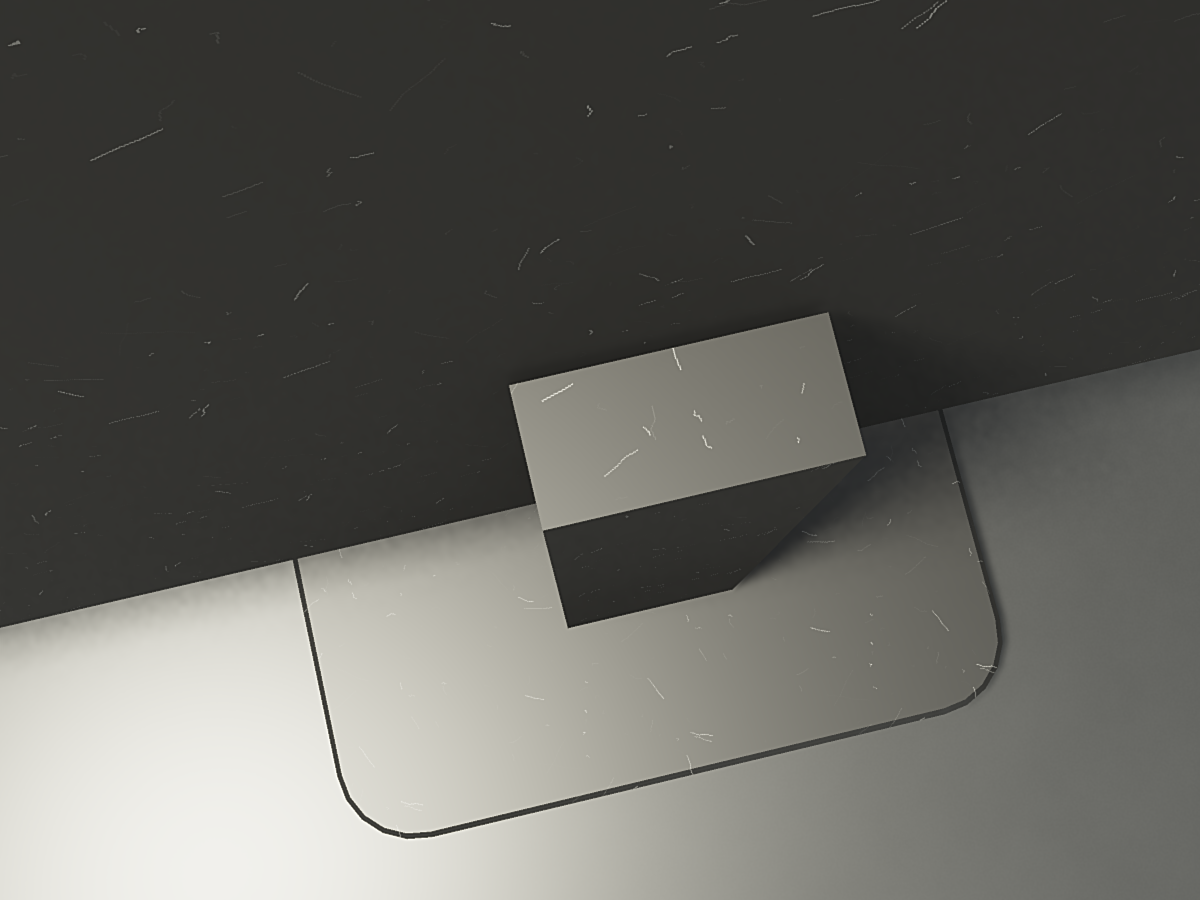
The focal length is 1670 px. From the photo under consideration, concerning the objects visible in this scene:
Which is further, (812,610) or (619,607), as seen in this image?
(812,610)

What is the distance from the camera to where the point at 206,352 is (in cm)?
22.2

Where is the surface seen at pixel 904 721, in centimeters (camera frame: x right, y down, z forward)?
(9.8, 8.7, 53.8)

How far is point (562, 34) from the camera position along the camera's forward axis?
0.149m

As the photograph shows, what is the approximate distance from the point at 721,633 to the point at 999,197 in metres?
0.317

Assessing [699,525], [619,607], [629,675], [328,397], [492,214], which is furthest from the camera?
[629,675]

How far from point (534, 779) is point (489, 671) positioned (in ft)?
0.122

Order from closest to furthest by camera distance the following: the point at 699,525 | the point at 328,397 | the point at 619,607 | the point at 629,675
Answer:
1. the point at 328,397
2. the point at 699,525
3. the point at 619,607
4. the point at 629,675

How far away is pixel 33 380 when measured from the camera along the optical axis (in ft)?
0.710

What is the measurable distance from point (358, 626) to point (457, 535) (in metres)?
0.043

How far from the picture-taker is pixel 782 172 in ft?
0.669

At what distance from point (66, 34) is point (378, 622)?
1.394 ft

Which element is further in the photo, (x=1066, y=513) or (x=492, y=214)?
(x=1066, y=513)

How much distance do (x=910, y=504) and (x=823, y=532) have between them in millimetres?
30

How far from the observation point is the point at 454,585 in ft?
1.784

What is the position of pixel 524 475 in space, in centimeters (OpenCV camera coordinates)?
(-1.7, 0.6, 38.6)

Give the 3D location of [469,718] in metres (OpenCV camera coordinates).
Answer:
(-0.042, 0.086, 0.537)

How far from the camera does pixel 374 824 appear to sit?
1.746 ft

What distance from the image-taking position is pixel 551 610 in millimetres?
543

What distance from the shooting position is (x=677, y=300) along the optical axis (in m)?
0.255

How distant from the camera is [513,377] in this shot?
0.281m

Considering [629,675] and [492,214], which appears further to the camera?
[629,675]

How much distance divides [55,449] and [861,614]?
337 millimetres
